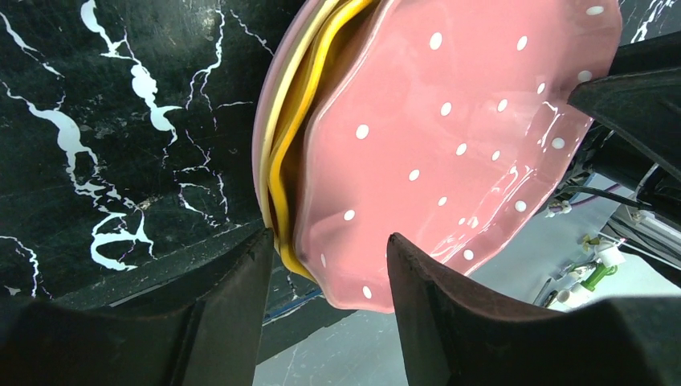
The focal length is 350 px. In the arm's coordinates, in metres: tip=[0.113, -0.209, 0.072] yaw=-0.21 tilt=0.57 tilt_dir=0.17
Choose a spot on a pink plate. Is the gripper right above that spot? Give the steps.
Pink plate: at (446, 132)
Where the gripper would land: (319, 226)
Gap right in the image: about 0.073 m
Gap up in the image: about 0.026 m
Image right, in the arm's axes = (cos(yaw), sin(yaw)) = (cos(-0.21), sin(-0.21)) = (0.978, -0.208)
Image up, in the arm's axes = (-sin(yaw), cos(yaw)) = (0.208, 0.978)
Move = gap right * image right + gap up * image up = 0.073 * (0.978, -0.208) + 0.026 * (0.208, 0.978) = (0.077, 0.010) m
New position = tip + move = (0.113, -0.209) + (0.077, 0.010) = (0.190, -0.199) m
Distance to move = sqrt(0.077^2 + 0.010^2) = 0.078 m
Lined up (within 0.02 m)? 0.078 >= 0.02, so no
